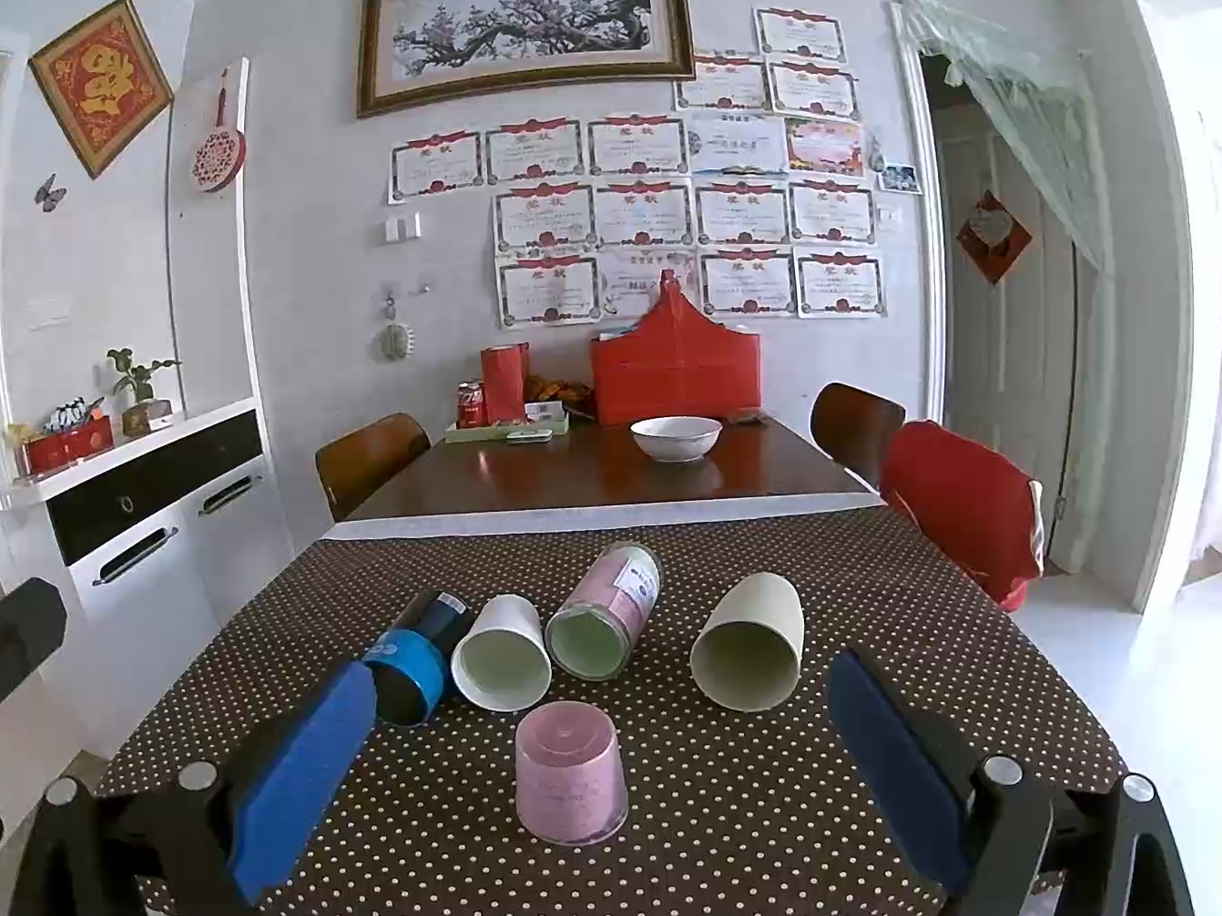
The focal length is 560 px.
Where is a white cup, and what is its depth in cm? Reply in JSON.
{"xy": [503, 653], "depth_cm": 41.4}
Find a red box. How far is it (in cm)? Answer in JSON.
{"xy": [676, 373], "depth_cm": 133.2}
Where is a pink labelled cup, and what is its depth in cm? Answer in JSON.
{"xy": [609, 610], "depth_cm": 42.5}
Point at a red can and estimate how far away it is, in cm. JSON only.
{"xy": [471, 405], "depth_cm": 138.4}
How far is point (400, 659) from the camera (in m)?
0.37
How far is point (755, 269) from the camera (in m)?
1.44
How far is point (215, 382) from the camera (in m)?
1.52
